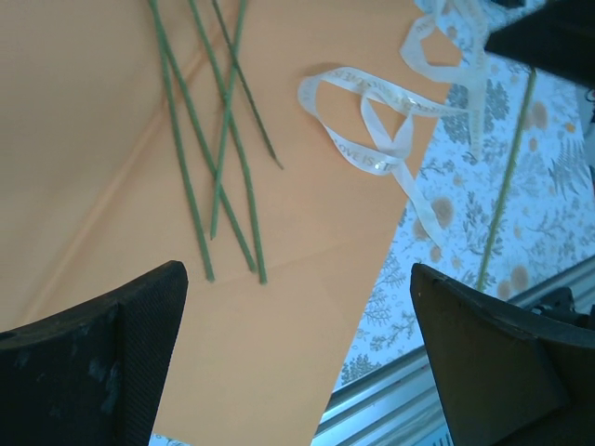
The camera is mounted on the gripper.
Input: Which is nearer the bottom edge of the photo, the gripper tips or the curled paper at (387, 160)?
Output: The gripper tips.
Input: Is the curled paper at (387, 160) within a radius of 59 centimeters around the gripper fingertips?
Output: Yes.
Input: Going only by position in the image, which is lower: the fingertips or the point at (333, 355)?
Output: The point at (333, 355).
